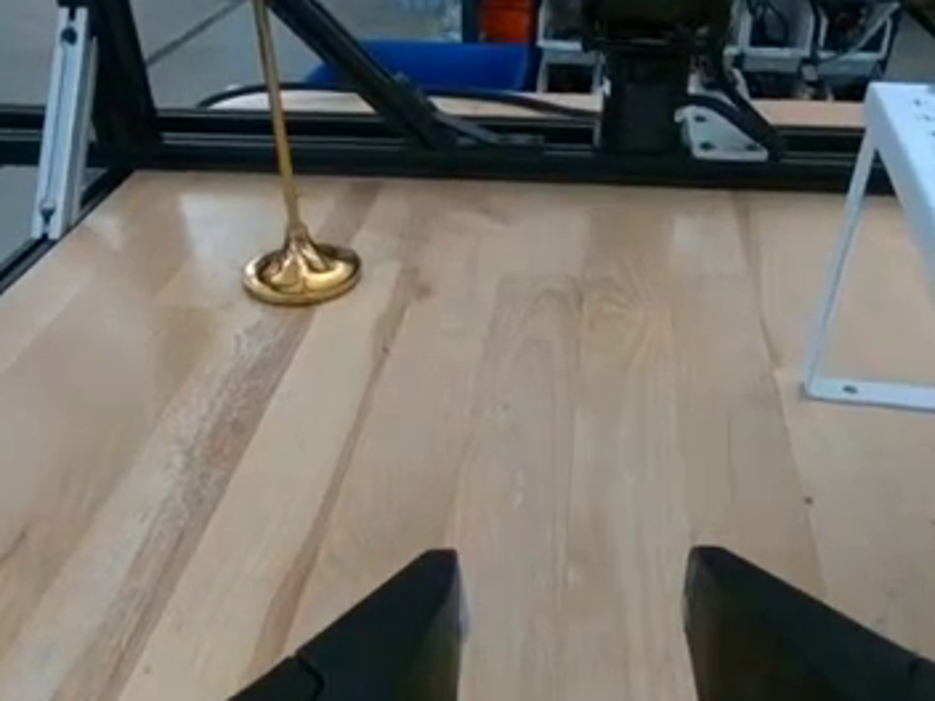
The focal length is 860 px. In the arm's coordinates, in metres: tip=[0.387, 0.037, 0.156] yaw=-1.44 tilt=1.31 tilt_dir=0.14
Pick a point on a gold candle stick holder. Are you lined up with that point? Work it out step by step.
Gold candle stick holder: pixel (304, 272)
Spot straight below the gripper: below the picture
Error right in the picture ~ -0.118 m
Error up in the picture ~ 0.363 m
Picture right, in the arm's axes = (cos(yaw), sin(yaw)) = (cos(-1.44), sin(-1.44)) = (0.130, -0.991)
Picture up, in the arm's axes = (-sin(yaw), cos(yaw)) = (0.991, 0.130)
Move = error right * picture right + error up * picture up = -0.118 * (0.130, -0.991) + 0.363 * (0.991, 0.130) = (0.344, 0.164) m
Goal = tip + move = (0.387, 0.037) + (0.344, 0.164) = (0.731, 0.201) m
Length of the move = sqrt(0.344**2 + 0.164**2) = 0.381 m
Lined up (within 0.02 m)? 0.381 >= 0.02, so no
